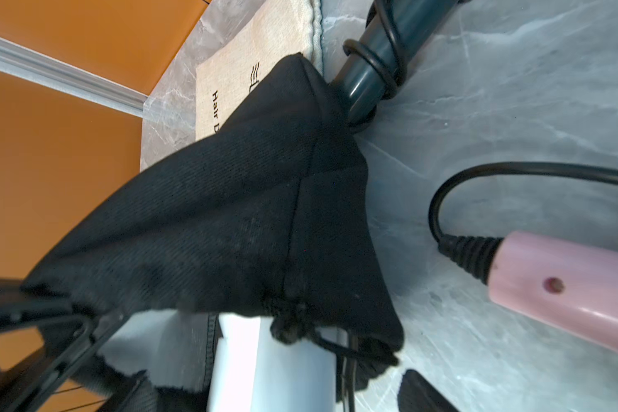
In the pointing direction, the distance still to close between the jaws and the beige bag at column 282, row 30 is twenty-seven centimetres.
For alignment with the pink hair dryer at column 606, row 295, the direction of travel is right.
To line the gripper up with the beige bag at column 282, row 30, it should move zero centimetres right and thirteen centimetres up.
